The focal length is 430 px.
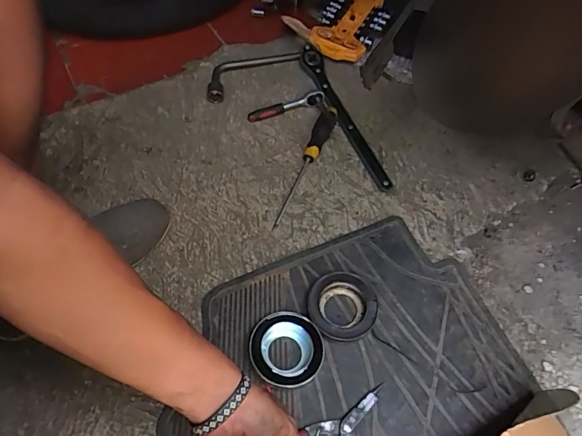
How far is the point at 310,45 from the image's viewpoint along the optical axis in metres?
0.853

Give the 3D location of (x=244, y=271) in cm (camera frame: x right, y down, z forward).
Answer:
(-6.9, 7.9, 63.8)

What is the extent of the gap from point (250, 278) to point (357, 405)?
22.1 cm

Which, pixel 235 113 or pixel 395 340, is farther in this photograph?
pixel 235 113

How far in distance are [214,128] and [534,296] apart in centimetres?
58.4

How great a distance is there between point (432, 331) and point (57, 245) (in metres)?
0.492

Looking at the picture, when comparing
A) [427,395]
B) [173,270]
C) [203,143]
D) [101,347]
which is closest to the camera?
[101,347]

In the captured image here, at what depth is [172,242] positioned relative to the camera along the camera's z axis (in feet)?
2.144

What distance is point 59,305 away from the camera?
0.310 meters

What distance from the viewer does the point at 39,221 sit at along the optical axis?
303 millimetres

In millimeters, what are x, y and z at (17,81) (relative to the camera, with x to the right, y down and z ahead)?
(-231, -116, 357)

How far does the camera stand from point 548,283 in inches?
26.02

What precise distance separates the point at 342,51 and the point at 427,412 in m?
0.652

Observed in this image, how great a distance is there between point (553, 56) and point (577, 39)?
3.6cm

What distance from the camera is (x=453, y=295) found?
63.4 centimetres

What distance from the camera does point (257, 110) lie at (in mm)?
785

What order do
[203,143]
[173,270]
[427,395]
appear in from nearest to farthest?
[427,395] < [173,270] < [203,143]

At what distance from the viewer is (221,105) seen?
0.809m

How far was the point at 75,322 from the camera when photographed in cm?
31.6

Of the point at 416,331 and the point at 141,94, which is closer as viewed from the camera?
the point at 416,331

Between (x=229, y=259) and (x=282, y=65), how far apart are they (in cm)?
42.8

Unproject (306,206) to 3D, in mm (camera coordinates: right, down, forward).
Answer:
(24, -19, 702)

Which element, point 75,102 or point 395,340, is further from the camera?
point 75,102
